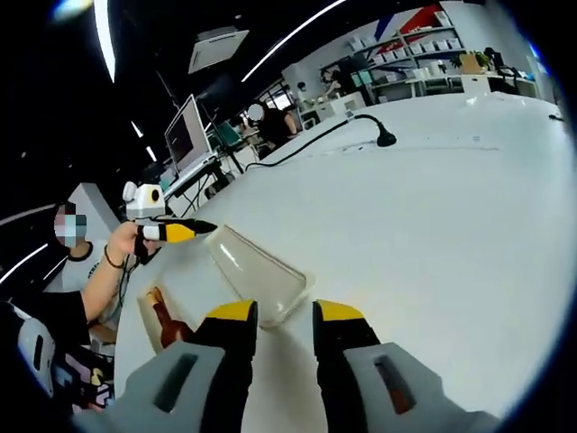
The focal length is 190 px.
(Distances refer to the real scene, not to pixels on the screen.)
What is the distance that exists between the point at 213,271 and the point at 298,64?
224.69 inches

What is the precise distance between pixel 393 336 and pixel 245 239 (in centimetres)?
21.2

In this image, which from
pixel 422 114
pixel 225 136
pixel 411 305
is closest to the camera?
pixel 411 305

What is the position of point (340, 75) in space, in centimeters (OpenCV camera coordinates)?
(103.6, -268.0, 280.3)

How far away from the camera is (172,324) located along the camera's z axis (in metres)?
0.139

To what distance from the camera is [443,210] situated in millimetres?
122

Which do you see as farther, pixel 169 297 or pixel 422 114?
pixel 422 114

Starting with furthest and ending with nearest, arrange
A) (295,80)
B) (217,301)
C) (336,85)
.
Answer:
1. (295,80)
2. (336,85)
3. (217,301)

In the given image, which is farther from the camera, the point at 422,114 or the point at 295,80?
the point at 295,80

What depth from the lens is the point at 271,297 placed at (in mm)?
150

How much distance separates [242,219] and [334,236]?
0.626ft

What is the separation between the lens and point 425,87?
7.251 feet

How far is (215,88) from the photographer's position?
1.544 meters

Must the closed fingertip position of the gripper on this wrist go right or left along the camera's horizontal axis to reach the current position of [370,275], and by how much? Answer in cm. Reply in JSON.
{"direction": "right", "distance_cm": 4.9}

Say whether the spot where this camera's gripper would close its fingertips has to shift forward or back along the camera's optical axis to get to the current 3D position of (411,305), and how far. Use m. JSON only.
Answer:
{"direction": "back", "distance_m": 0.042}

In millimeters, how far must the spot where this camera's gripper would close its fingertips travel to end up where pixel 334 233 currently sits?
72

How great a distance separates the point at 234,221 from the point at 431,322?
1.051 feet

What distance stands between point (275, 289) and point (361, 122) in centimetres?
55.3

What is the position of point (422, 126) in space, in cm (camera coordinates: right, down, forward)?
(27.0, -17.6, 27.4)

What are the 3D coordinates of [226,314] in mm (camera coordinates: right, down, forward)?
(-31, 51, 86)

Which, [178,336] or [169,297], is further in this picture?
[169,297]

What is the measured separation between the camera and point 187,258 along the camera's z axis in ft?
1.023

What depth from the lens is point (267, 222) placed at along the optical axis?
267 mm

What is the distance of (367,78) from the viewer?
8.369ft

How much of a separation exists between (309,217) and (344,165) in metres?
0.132

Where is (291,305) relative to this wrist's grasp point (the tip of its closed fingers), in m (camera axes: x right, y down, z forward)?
(-0.007, 0.011, 0.003)

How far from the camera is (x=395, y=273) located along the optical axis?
0.110 metres
